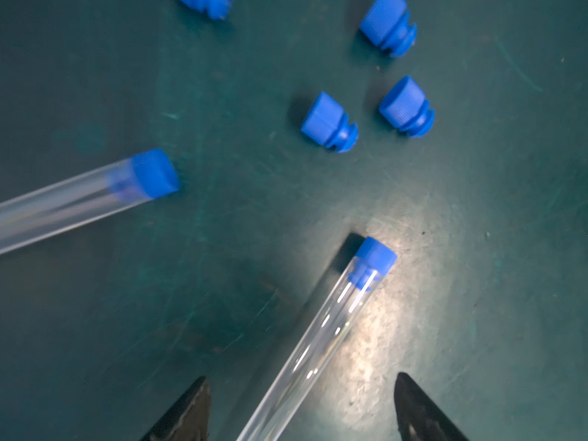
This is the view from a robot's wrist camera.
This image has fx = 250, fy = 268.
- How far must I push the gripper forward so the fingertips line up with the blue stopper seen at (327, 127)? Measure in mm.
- 43 millimeters
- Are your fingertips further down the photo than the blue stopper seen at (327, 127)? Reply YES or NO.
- YES
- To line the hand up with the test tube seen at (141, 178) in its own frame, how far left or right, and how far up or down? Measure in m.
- left: 0.061 meters; up: 0.063 meters
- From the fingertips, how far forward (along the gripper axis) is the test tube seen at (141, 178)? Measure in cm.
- 2.9 centimeters
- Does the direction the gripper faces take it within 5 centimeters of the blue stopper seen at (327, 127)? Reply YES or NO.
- NO
